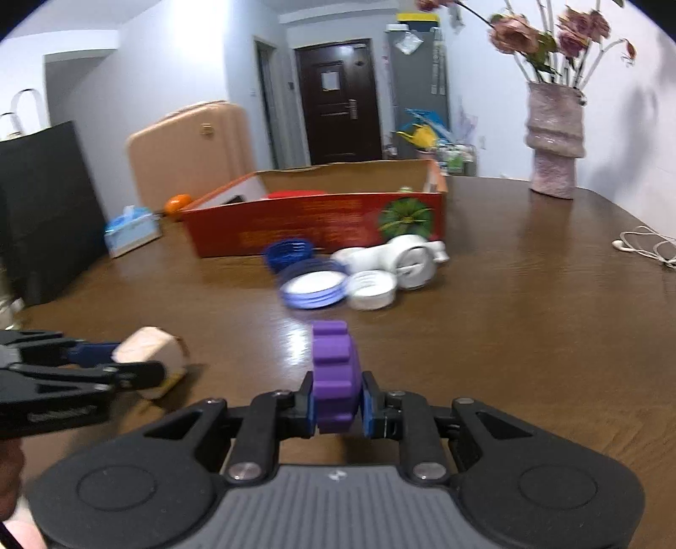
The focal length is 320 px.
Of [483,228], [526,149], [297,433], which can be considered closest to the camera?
[297,433]

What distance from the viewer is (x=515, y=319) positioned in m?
0.23

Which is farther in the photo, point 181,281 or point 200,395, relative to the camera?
point 181,281

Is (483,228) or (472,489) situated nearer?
(472,489)

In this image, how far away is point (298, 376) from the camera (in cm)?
20.8

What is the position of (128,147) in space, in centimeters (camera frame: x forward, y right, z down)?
(58.1, -52.3, -38.8)

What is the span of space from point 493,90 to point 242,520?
1.92 metres

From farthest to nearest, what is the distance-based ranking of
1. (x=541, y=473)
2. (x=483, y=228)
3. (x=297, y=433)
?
(x=483, y=228) > (x=297, y=433) > (x=541, y=473)

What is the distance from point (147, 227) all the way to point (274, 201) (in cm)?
35.2

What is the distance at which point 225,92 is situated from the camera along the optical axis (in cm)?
225.5

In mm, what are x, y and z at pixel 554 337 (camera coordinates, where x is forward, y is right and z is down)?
(202, 168, 27)

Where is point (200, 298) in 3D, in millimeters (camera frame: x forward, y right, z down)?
(313, -147, -5)

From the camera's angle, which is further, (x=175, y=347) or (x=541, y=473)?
(x=175, y=347)

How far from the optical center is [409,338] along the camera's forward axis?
22.8cm

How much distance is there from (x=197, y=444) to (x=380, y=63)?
16.632 ft

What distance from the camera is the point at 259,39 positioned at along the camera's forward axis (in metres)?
2.63

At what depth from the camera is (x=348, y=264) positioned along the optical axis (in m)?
0.30

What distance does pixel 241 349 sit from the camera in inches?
9.33

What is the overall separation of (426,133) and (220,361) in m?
2.73

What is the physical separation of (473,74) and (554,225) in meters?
1.87

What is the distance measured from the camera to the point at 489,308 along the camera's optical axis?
244 millimetres

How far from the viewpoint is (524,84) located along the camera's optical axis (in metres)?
0.89

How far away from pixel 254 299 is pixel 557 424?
0.27 meters
